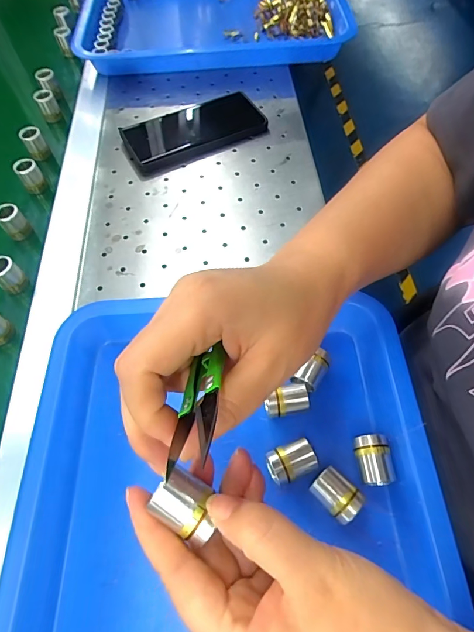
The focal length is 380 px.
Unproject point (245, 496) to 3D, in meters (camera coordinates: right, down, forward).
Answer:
(0.004, 0.089, 0.188)

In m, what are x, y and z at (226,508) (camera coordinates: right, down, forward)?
(-0.004, 0.080, 0.157)

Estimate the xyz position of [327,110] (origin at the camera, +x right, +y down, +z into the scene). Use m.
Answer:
(0.382, -0.870, 1.604)

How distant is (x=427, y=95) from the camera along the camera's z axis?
170.1cm

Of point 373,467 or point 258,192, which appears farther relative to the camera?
point 258,192

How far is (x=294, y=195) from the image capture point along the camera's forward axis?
398mm

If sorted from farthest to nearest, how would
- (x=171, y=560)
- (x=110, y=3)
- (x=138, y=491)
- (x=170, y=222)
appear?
1. (x=110, y=3)
2. (x=170, y=222)
3. (x=138, y=491)
4. (x=171, y=560)

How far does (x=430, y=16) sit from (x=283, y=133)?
222.3cm

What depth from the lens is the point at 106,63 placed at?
508 mm

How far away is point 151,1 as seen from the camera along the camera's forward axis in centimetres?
64.5

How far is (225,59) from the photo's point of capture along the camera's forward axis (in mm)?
511

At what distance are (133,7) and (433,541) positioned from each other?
2.710ft

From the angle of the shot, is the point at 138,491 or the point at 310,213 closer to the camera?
the point at 138,491

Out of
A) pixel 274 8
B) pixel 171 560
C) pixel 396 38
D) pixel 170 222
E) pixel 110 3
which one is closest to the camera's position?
pixel 171 560

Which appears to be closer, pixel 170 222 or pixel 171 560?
pixel 171 560

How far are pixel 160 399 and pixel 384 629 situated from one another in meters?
0.111

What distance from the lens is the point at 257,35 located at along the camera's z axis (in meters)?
0.555

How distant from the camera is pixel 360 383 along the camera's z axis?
285 mm

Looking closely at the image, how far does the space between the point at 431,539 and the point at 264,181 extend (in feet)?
1.133

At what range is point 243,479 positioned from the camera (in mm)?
190

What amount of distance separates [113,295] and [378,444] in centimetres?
25.2

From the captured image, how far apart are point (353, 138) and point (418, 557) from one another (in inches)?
63.50

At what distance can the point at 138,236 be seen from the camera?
0.381m
